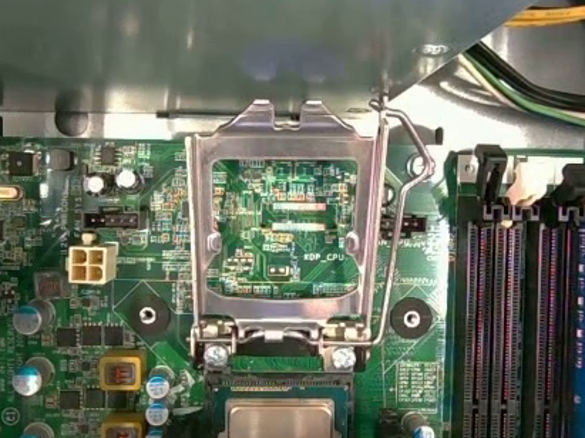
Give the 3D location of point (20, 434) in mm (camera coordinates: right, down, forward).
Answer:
(-78, 62, 155)

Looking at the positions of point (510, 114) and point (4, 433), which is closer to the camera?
point (4, 433)

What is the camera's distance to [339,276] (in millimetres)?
163

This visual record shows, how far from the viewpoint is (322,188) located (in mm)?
162

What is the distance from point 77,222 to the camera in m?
0.15

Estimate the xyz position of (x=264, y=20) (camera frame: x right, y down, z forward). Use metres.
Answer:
(-0.004, -0.028, 0.080)

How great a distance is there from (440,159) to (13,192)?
12.2 cm

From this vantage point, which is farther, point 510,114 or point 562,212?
point 510,114

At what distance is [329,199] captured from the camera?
16.2cm

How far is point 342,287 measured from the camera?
163 mm

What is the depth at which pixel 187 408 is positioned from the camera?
0.521 feet

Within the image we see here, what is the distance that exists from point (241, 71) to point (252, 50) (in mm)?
16

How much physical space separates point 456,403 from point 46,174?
0.440 feet

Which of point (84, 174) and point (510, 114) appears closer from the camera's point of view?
point (84, 174)

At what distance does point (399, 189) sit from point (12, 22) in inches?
4.35

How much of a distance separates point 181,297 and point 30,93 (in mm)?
68

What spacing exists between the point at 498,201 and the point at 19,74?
0.404 feet

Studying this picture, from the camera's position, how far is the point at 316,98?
0.14m

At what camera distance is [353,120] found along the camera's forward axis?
17.0cm

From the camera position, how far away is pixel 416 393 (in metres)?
0.17

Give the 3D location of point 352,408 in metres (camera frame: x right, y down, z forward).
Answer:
(0.016, 0.053, 0.158)
